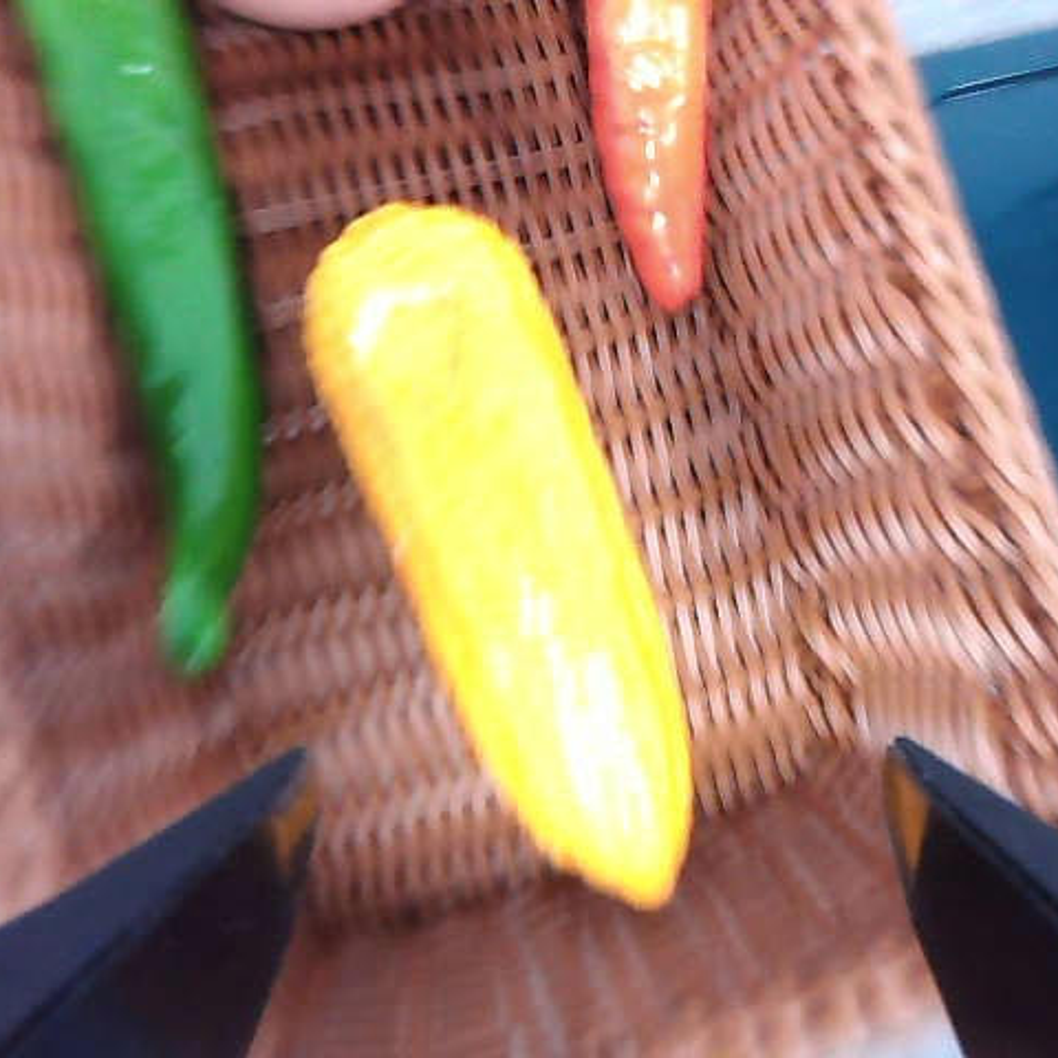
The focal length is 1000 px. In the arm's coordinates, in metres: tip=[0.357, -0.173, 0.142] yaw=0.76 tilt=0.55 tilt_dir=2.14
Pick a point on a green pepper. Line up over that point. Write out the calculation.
Green pepper: pixel (159, 309)
Where the gripper would land: (573, 751)
Offset right in the image ≈ -0.083 m
Offset up in the image ≈ 0.090 m
Image right, in the arm's axes = (cos(yaw), sin(yaw)) = (cos(0.76), sin(0.76)) = (0.725, 0.689)
Image up, in the arm's axes = (-sin(yaw), cos(yaw)) = (-0.689, 0.725)
Move = offset right * image right + offset up * image up = -0.083 * (0.725, 0.689) + 0.090 * (-0.689, 0.725) = (-0.122, 0.008) m
Goal = tip + move = (0.357, -0.173) + (-0.122, 0.008) = (0.235, -0.165) m
Distance to move = sqrt((-0.122)^2 + 0.008^2) = 0.122 m
Lined up before moving (within 0.02 m)? 0.122 >= 0.02, so no
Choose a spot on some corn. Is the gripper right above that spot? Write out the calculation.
Corn: pixel (503, 554)
Where the gripper would land: (573, 751)
Offset right in the image ≈ -0.012 m
Offset up in the image ≈ 0.036 m
Image right, in the arm's axes = (cos(yaw), sin(yaw)) = (cos(0.76), sin(0.76)) = (0.725, 0.689)
Image up, in the arm's axes = (-sin(yaw), cos(yaw)) = (-0.689, 0.725)
Move = offset right * image right + offset up * image up = -0.012 * (0.725, 0.689) + 0.036 * (-0.689, 0.725) = (-0.034, 0.018) m
Goal = tip + move = (0.357, -0.173) + (-0.034, 0.018) = (0.323, -0.155) m
Distance to move = sqrt((-0.034)^2 + 0.018^2) = 0.038 m
Lined up (within 0.02 m)? 0.038 >= 0.02, so no
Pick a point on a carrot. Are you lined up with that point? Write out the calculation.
Carrot: pixel (649, 133)
Where the gripper would land: (573, 751)
Offset right in the image ≈ 0.019 m
Offset up in the image ≈ 0.135 m
Image right, in the arm's axes = (cos(yaw), sin(yaw)) = (cos(0.76), sin(0.76)) = (0.725, 0.689)
Image up, in the arm's axes = (-sin(yaw), cos(yaw)) = (-0.689, 0.725)
Move = offset right * image right + offset up * image up = 0.019 * (0.725, 0.689) + 0.135 * (-0.689, 0.725) = (-0.079, 0.111) m
Goal = tip + move = (0.357, -0.173) + (-0.079, 0.111) = (0.278, -0.062) m
Distance to move = sqrt((-0.079)^2 + 0.111^2) = 0.136 m
Lined up (within 0.02 m)? 0.136 >= 0.02, so no
